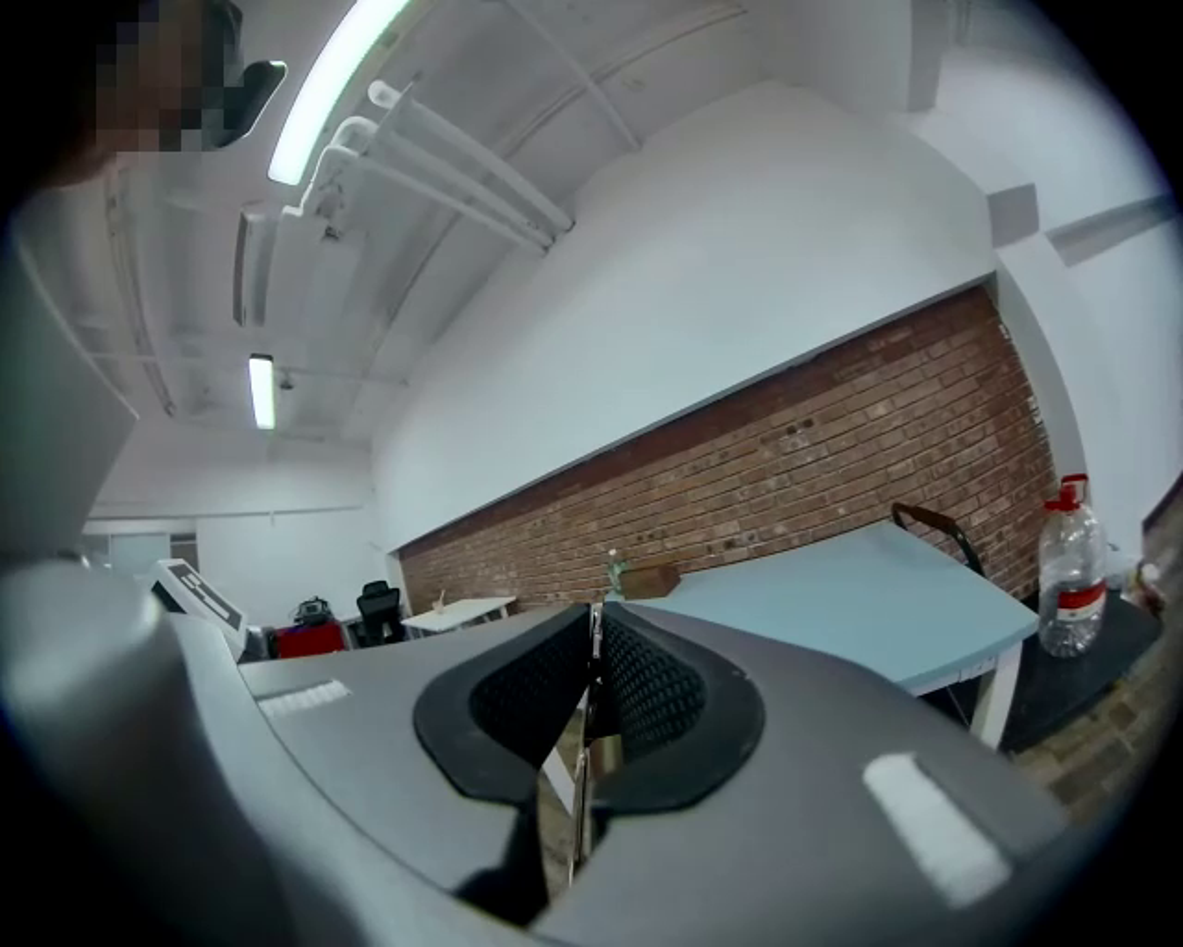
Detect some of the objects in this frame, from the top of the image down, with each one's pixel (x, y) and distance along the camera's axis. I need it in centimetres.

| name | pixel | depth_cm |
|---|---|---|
| brown cardboard box | [653, 581] | 98.1 |
| black office chair | [379, 605] | 240.8 |
| white table | [459, 613] | 163.7 |

